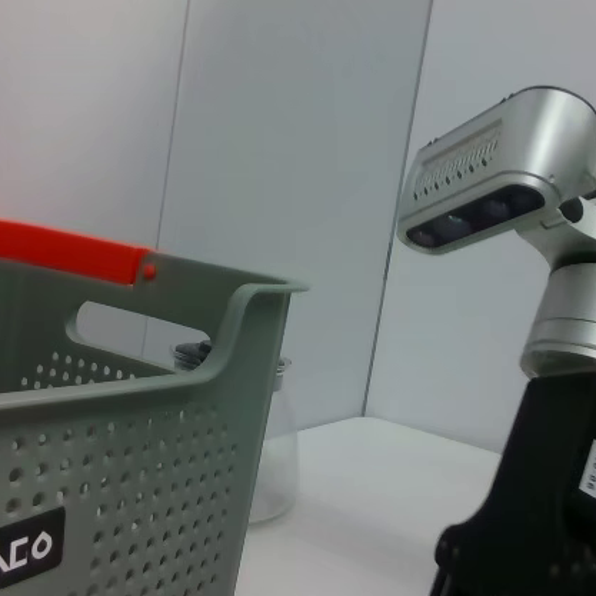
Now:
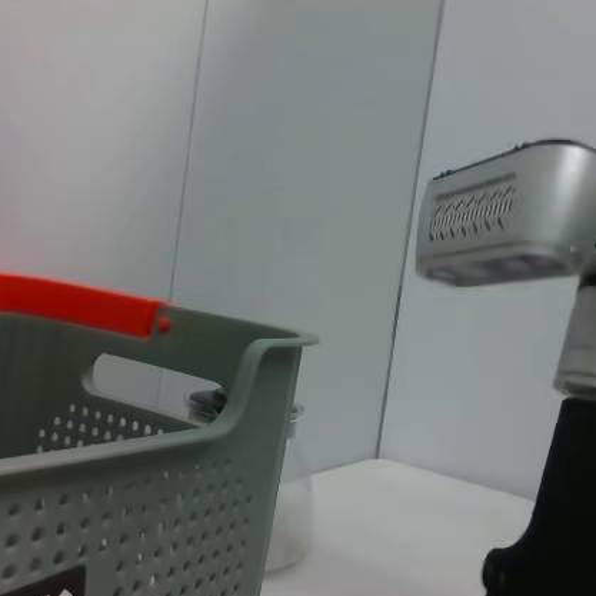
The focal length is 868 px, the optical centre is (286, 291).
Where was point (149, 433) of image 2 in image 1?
[132, 379]
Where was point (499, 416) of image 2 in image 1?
[486, 375]
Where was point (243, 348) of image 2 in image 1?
[229, 293]
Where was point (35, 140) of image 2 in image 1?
[17, 81]
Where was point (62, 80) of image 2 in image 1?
[46, 19]
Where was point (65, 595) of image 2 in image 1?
[43, 537]
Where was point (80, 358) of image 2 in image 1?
[63, 305]
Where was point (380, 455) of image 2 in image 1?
[367, 413]
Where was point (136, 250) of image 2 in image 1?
[122, 199]
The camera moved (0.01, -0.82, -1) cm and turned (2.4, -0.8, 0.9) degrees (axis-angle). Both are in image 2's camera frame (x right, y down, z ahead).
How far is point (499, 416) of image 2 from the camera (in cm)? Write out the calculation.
Match in image 1: (486, 375)
Lens distortion: small
With the camera's turn undone = (486, 375) rotated by (-2.4, 0.8, -0.9) degrees = (501, 409)
Parallax in y = 409 − 416 = -7 px, too small to triangulate
Estimated depth ≈ 97.2 cm
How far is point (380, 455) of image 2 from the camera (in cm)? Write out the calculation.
Match in image 1: (367, 413)
Lens distortion: small
With the camera's turn undone = (367, 413) rotated by (-2.4, 0.8, -0.9) degrees = (382, 449)
Parallax in y = 449 − 455 = -6 px, too small to triangulate
Estimated depth ≈ 104.3 cm
